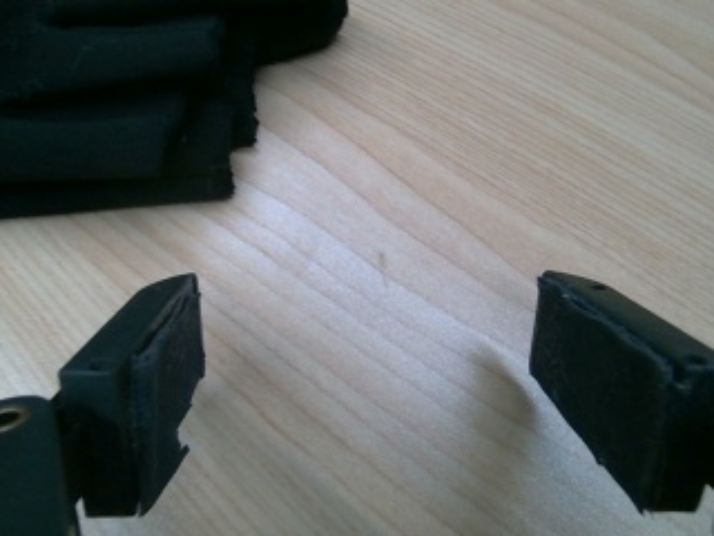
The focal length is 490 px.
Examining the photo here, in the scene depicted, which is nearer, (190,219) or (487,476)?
(487,476)

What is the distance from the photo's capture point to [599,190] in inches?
5.55

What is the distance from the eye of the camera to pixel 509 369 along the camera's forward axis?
0.372 ft

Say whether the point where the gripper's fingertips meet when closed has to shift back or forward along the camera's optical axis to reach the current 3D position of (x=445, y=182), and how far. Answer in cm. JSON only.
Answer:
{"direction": "forward", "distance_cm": 2.6}

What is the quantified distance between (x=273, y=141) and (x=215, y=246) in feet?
0.125

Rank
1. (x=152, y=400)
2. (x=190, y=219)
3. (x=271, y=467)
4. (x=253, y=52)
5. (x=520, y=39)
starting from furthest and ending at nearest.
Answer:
(x=520, y=39), (x=253, y=52), (x=190, y=219), (x=271, y=467), (x=152, y=400)

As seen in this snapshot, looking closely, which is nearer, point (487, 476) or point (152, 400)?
point (152, 400)

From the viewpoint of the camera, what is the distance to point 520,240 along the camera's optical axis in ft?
0.430

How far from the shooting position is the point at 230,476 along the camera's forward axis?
0.320 ft

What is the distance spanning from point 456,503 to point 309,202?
80 mm

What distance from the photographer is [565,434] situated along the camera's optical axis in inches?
4.24

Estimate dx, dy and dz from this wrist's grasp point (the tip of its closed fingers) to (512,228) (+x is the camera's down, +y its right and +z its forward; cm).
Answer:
(-1.7, 4.0, 2.0)

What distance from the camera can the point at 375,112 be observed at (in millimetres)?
150

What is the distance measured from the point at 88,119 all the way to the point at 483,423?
0.414 feet

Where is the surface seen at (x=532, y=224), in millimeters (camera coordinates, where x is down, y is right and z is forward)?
(-12, 47, 134)

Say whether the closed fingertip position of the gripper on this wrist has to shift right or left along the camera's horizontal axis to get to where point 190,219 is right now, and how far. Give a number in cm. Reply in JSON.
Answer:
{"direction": "left", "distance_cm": 4.5}

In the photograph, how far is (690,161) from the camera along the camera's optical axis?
149 mm

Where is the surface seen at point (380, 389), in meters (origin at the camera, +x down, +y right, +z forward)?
(0.027, 0.005, 0.109)

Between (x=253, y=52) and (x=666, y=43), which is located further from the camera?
(x=666, y=43)

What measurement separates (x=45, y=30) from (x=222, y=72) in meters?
0.052

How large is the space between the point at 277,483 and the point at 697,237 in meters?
0.125

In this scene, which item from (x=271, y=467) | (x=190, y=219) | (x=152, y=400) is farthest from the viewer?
(x=190, y=219)

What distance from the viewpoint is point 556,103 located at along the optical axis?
0.157m

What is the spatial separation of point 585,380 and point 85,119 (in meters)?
0.133

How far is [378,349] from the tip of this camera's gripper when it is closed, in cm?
1.3

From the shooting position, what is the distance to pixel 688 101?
161 mm

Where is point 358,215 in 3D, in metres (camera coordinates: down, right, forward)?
(-0.014, 0.000, 0.131)
